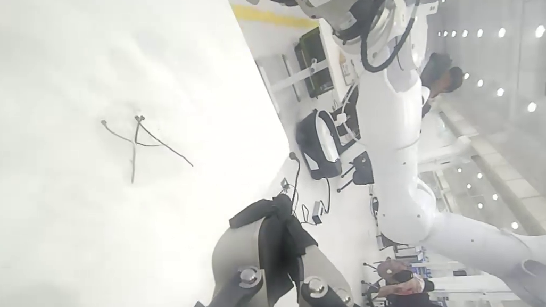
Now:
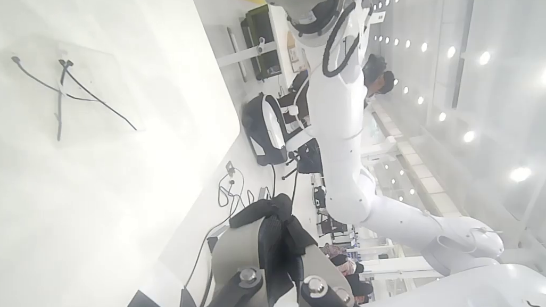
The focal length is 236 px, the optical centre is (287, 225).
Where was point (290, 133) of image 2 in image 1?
[345, 145]
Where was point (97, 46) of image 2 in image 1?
[164, 99]
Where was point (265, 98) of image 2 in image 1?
[319, 113]
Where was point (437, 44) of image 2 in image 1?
[519, 27]
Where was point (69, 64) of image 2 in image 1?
[142, 118]
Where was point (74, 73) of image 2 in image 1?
[145, 125]
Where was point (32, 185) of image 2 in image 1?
[111, 221]
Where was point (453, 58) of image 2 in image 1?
[543, 37]
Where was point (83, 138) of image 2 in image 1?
[151, 177]
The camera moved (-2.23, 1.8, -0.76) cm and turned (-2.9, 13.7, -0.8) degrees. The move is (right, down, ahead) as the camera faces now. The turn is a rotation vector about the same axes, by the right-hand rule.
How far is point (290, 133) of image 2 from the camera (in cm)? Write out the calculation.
In image 1: (345, 145)
Lens distortion: small
Without the rotation = (345, 145) rotated by (2.9, -13.7, 0.8) degrees = (289, 134)
Shift in x = 289 - 290 = -1 px, too small to triangulate
Estimated depth ≈ 288.2 cm
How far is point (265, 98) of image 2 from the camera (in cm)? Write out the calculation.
In image 1: (319, 113)
Lens distortion: small
Without the rotation = (319, 113) rotated by (2.9, -13.7, 0.8) degrees = (264, 99)
Shift in x = 264 - 265 = -1 px, too small to triangulate
Estimated depth ≈ 239.7 cm
